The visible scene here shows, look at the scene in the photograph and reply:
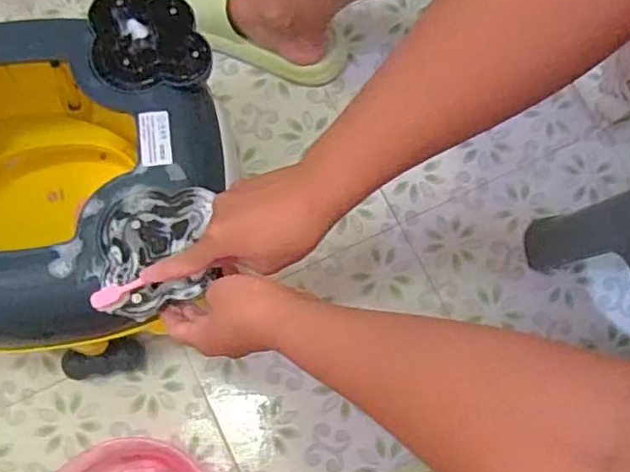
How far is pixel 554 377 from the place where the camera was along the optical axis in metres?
0.246

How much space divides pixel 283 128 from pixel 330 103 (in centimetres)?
7.3

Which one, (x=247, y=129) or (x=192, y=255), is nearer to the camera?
(x=192, y=255)

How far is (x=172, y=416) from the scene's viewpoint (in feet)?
2.210

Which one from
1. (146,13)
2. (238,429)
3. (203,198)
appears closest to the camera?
(203,198)

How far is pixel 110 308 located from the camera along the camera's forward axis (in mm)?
474

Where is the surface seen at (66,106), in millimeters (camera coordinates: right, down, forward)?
(-284, -145, 703)

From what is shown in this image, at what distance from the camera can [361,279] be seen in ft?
2.428

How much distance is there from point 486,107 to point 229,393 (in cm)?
46.7

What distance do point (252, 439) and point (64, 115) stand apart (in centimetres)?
42.8

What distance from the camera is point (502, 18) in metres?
0.309

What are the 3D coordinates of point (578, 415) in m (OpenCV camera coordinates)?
(0.100, 0.068, 0.230)

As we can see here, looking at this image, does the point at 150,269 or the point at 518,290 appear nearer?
the point at 150,269

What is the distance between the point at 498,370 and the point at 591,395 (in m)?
0.039

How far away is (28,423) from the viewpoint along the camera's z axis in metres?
0.663

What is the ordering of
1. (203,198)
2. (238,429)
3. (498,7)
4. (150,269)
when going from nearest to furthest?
(498,7), (150,269), (203,198), (238,429)

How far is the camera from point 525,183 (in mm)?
803

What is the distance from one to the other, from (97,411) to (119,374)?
1.88 inches

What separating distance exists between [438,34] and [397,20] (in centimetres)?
55.4

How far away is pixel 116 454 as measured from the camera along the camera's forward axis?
655mm

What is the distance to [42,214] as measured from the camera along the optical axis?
70.6 centimetres

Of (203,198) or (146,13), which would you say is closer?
(203,198)

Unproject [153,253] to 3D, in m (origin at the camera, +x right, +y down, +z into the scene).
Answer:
(-0.133, 0.015, 0.496)
